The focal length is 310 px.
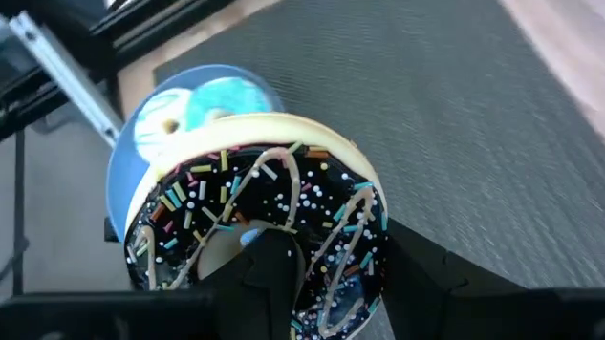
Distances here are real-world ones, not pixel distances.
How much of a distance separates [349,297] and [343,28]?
27.9 cm

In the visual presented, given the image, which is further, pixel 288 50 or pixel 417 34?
pixel 288 50

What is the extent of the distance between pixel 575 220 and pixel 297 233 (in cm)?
22.2

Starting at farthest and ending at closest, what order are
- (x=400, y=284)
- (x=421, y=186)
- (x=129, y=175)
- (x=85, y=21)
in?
(x=85, y=21)
(x=129, y=175)
(x=421, y=186)
(x=400, y=284)

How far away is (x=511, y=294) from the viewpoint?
0.04m

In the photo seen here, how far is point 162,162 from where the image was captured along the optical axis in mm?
84

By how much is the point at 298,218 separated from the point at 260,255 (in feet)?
0.05

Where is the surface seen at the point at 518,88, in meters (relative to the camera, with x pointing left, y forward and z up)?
(-0.169, 0.240, 0.064)

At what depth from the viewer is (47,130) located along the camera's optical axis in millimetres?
400

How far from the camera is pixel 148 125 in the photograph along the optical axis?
0.943ft

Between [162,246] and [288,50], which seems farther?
[288,50]

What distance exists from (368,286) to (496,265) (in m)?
0.17

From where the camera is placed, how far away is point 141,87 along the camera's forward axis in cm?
36.5

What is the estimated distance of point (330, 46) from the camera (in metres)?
0.30

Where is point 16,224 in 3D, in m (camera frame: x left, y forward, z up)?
(1.379, 1.485, -0.265)

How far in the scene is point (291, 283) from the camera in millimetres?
85

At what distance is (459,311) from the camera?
0.06 metres
